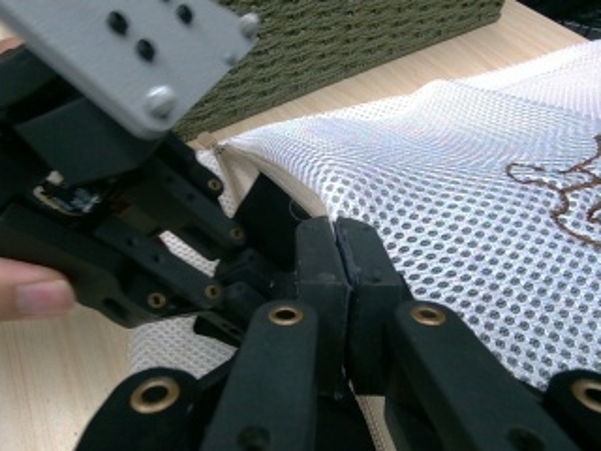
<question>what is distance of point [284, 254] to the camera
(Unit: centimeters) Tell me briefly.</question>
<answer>About 17.1 centimeters.</answer>
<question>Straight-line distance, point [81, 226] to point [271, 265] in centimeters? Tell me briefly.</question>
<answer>Just about 8.5 centimeters.</answer>
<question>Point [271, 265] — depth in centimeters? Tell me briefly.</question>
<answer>Around 16.8 centimeters.</answer>
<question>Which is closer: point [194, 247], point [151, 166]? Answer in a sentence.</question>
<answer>It looks like point [151, 166] is nearer.</answer>
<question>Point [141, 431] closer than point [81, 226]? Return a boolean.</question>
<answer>true</answer>
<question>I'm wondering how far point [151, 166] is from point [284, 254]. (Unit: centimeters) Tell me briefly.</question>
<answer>Approximately 6.5 centimeters.</answer>
